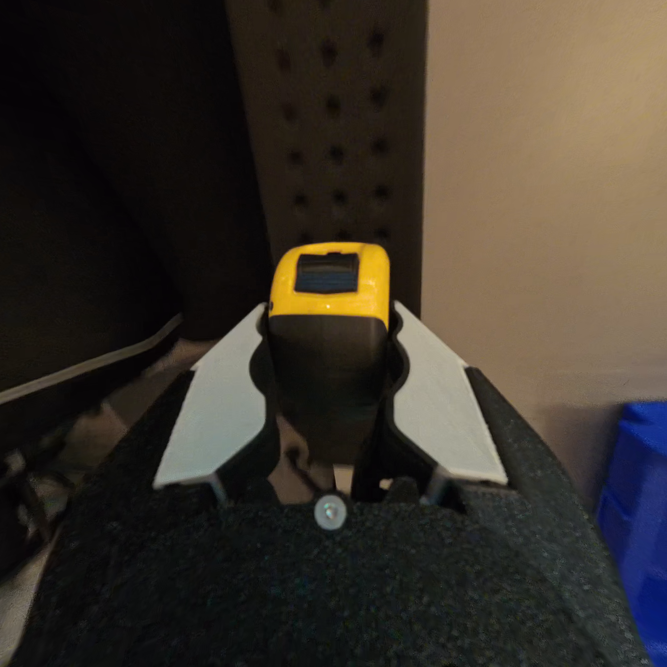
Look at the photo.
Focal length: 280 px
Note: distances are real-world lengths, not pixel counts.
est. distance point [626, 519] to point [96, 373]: 536 mm
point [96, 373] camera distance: 365 mm
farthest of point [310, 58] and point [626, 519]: point [626, 519]
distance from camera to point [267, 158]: 167 mm
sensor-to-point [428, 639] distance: 38 mm
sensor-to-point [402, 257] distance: 177 mm
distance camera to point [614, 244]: 167 mm
